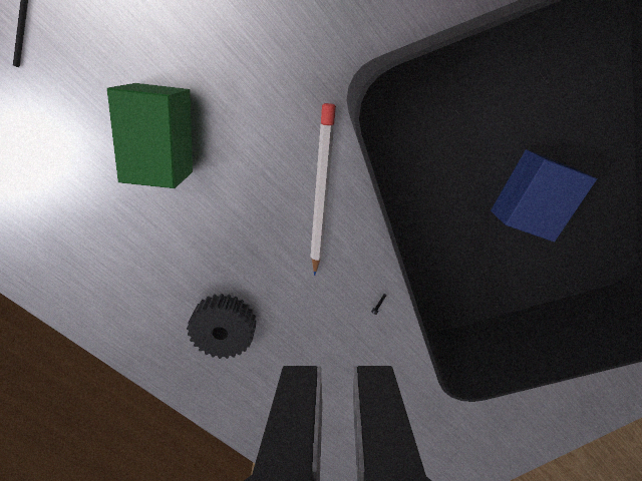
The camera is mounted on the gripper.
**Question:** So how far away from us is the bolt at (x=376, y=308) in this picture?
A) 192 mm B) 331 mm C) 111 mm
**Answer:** B

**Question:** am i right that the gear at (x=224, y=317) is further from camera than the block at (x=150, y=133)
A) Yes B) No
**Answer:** A

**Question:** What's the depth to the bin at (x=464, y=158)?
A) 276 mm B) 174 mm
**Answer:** A

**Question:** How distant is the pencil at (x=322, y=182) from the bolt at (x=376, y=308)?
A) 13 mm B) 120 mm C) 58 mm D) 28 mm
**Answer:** B

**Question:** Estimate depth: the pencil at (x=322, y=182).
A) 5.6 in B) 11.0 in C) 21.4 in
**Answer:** B

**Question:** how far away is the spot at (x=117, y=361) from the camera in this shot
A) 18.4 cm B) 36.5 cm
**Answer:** B

